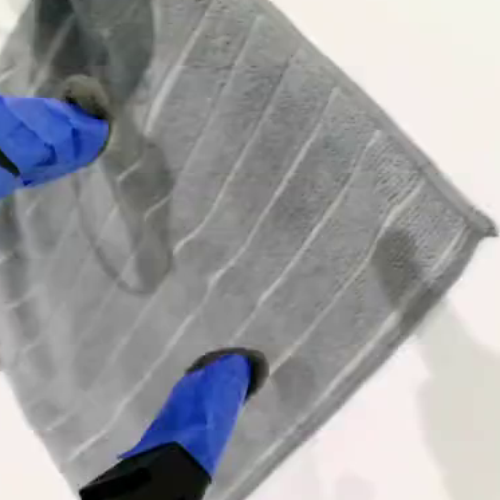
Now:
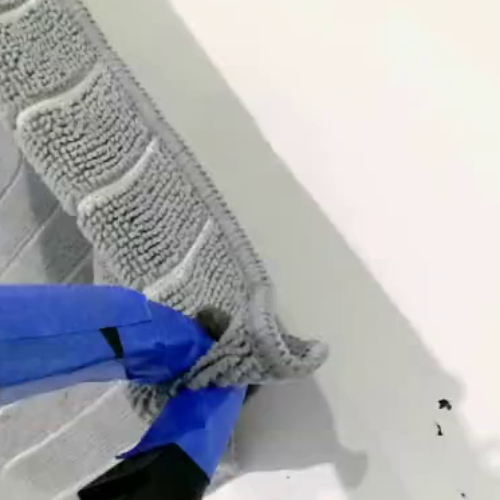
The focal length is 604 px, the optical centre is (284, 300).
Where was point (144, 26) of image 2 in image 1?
out of view
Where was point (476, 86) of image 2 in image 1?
out of view
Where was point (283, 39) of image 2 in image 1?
out of view
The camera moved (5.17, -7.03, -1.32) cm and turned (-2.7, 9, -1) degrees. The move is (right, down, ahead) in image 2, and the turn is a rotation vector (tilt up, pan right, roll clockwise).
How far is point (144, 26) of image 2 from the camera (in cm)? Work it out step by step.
In image 1: out of view, so can't triangulate
Depth by eye ≈ 21.0 cm
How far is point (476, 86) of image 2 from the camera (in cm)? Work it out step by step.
In image 1: out of view, so can't triangulate
Depth by eye ≈ 15.9 cm
